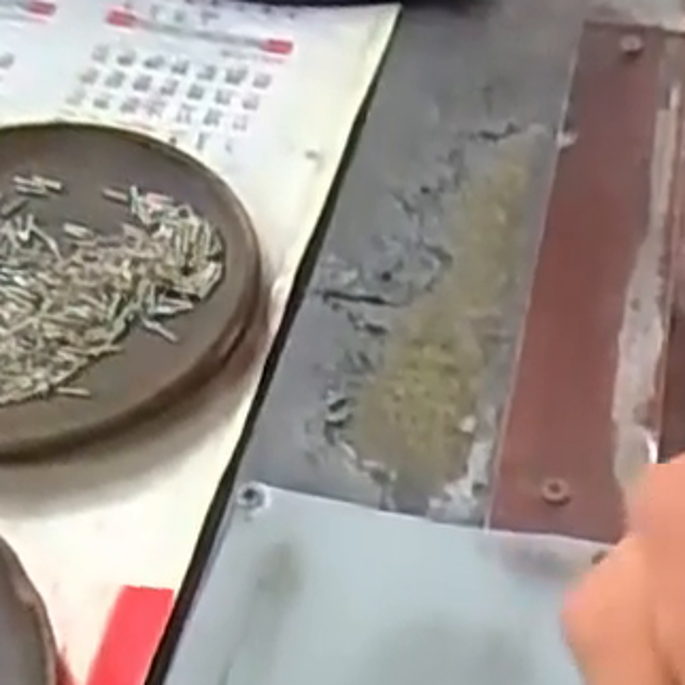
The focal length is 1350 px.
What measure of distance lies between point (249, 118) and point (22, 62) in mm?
80

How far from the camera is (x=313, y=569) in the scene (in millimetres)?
301

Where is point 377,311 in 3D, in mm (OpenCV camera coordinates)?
(10, -8, 365)

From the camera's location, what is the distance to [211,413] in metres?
0.336

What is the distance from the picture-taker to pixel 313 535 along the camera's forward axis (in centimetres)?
30.7

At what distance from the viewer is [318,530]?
308 millimetres

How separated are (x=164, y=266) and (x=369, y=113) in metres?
0.092

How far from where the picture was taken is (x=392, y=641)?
287mm

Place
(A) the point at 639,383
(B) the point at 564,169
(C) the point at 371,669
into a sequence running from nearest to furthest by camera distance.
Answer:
1. (C) the point at 371,669
2. (A) the point at 639,383
3. (B) the point at 564,169

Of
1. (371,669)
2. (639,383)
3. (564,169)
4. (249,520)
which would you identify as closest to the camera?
(371,669)

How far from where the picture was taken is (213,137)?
0.409 metres

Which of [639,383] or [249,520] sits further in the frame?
[639,383]

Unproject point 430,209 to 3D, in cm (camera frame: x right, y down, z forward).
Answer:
(2.6, -3.8, 39.1)

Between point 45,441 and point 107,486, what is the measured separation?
0.83 inches

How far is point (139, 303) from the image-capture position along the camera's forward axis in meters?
0.353

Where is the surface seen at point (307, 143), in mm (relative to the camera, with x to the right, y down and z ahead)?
(-10, -60, 405)

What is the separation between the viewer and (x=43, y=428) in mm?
322

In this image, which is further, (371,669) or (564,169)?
(564,169)

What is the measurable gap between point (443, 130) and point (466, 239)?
45 mm

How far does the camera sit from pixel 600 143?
408mm

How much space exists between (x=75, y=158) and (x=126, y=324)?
0.063 metres

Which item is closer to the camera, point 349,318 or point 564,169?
point 349,318

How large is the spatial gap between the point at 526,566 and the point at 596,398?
58 mm
